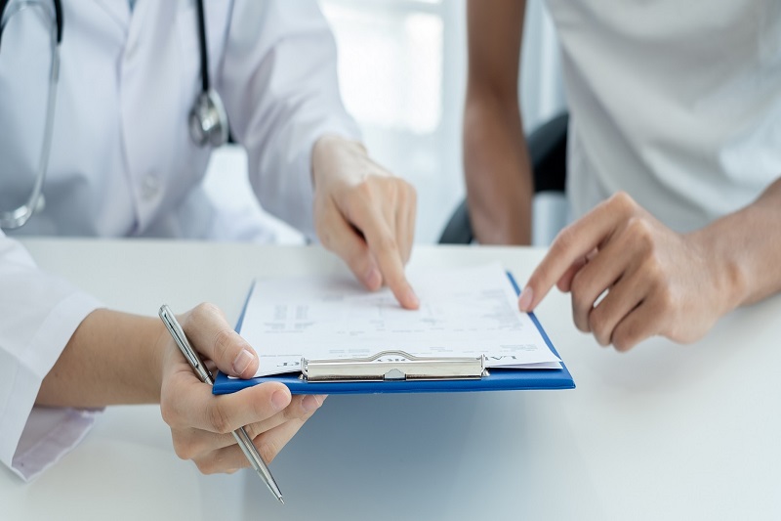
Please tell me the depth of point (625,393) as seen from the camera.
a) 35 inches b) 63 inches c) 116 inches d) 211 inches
a
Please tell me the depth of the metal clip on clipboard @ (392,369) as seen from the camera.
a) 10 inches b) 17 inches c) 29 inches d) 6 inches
c
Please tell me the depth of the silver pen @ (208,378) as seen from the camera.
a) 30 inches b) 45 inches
a
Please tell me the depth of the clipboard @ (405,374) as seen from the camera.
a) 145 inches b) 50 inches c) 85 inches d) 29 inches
d
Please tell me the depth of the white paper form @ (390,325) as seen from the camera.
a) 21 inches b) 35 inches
b
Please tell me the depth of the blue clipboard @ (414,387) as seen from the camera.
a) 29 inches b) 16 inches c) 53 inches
a
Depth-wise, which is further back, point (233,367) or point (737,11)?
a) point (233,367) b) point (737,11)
b
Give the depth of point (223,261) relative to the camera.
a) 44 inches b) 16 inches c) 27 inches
a
